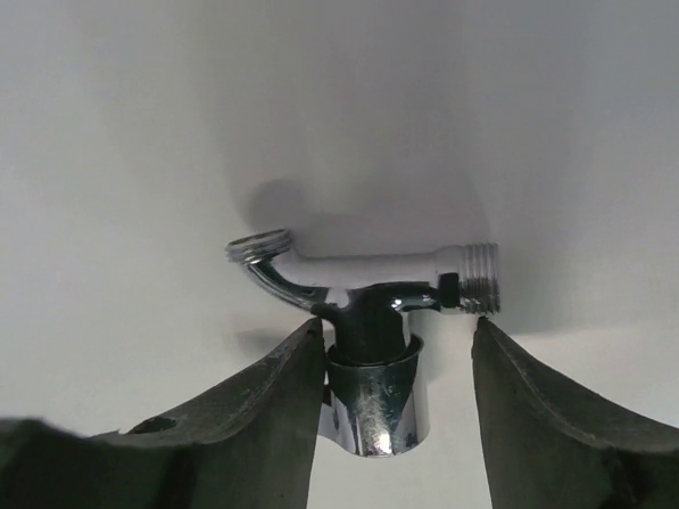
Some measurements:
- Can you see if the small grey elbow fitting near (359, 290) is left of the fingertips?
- yes
